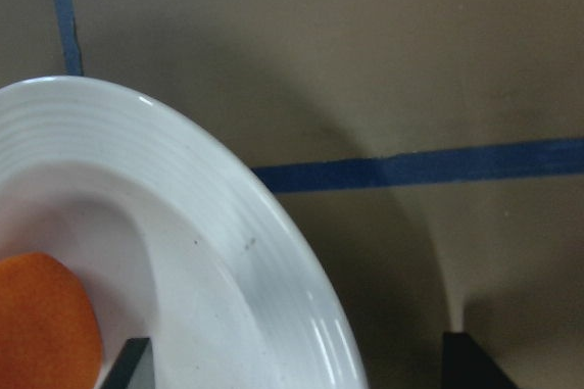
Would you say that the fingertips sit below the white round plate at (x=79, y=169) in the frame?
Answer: yes
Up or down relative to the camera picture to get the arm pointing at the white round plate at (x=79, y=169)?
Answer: up
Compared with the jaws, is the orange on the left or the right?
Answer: left
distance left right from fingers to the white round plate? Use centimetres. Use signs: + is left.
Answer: +7.9
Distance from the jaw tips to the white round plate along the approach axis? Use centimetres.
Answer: 2.2
